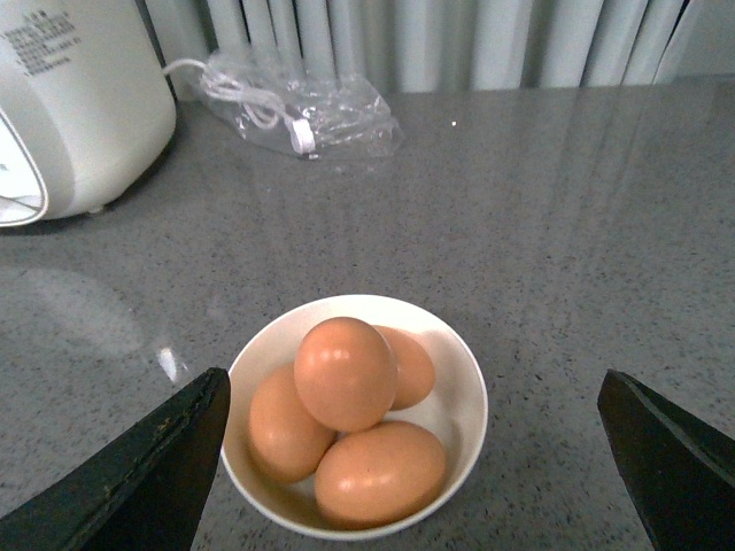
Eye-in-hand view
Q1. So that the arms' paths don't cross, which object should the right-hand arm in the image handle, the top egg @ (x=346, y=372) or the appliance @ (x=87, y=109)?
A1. The top egg

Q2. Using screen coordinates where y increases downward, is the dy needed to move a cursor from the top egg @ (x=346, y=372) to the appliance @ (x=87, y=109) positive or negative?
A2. Negative

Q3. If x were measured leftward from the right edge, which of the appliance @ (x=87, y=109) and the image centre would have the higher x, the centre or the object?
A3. The object

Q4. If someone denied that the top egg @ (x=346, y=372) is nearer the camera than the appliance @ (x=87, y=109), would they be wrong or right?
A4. Wrong

